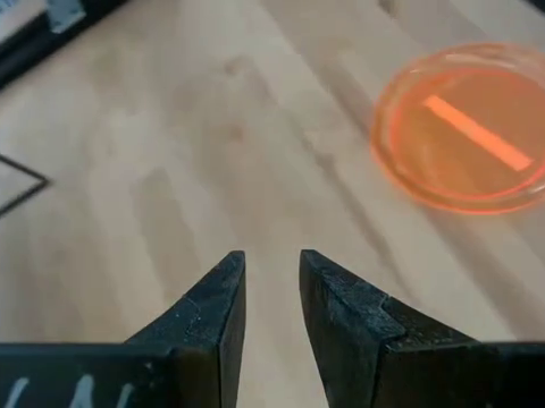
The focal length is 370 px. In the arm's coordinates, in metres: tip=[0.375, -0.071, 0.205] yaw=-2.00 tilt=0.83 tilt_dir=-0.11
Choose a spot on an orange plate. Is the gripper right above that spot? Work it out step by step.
Orange plate: pixel (485, 129)
Spot straight below the gripper: (340, 333)
Gap right in the image ≈ 0.135 m
Gap up in the image ≈ 0.153 m
Image right, in the arm's axes = (cos(yaw), sin(yaw)) = (cos(-2.00), sin(-2.00)) = (-0.416, -0.909)
Image up, in the arm's axes = (-sin(yaw), cos(yaw)) = (0.909, -0.416)
Move = gap right × image right + gap up × image up = 0.135 × (-0.416, -0.909) + 0.153 × (0.909, -0.416) = (0.083, -0.186) m
New position = tip + move = (0.375, -0.071) + (0.083, -0.186) = (0.458, -0.257) m
Distance to move = √(0.083² + (-0.186)²) = 0.204 m
Lined up (within 0.02 m)? 0.204 ≥ 0.02, so no
